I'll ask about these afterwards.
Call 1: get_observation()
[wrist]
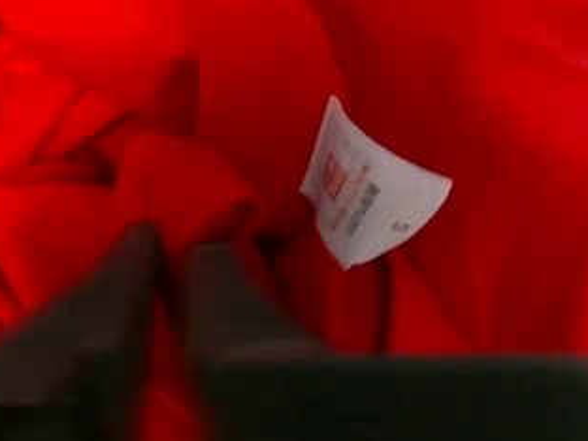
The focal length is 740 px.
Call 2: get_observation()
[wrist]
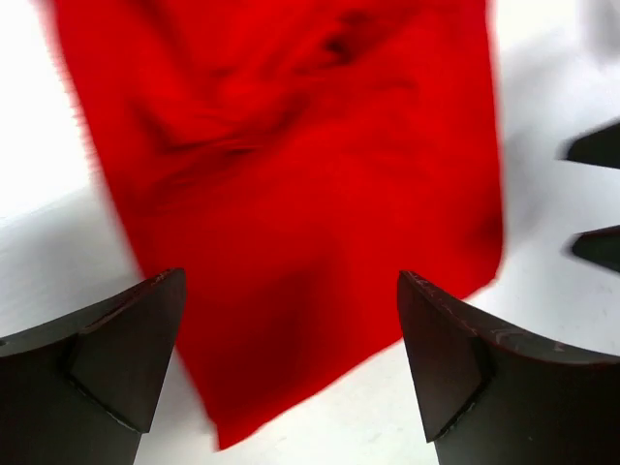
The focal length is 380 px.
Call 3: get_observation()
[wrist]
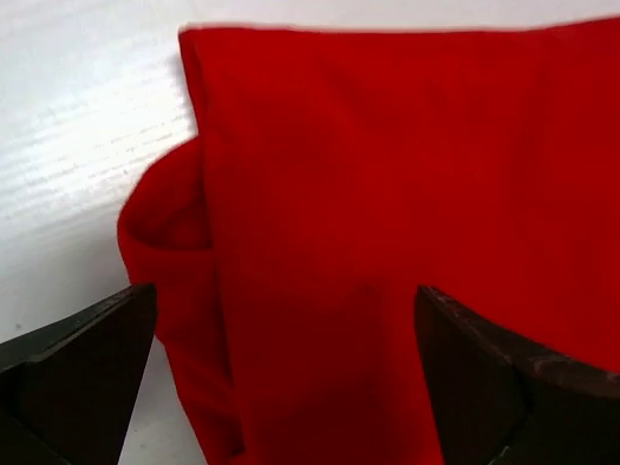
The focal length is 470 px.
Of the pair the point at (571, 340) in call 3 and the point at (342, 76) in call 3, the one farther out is the point at (571, 340) in call 3.
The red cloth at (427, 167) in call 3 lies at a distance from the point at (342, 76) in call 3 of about 4.8 cm.
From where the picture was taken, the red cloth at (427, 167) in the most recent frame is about 18.3 cm away.
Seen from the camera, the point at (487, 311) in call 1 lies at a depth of 14.1 cm.
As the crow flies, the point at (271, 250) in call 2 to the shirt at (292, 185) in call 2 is 3.7 cm.
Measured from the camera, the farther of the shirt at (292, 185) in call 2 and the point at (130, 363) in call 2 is the shirt at (292, 185) in call 2.
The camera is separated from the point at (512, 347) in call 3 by 9.2 cm.
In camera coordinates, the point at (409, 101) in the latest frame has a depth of 18.0 cm.
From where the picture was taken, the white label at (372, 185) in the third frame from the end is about 13.7 cm away.
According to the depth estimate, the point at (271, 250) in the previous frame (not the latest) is 20.6 cm from the camera.
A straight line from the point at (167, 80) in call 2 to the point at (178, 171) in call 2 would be 4.1 cm long.
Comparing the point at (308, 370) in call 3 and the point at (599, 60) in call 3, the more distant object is the point at (599, 60) in call 3.
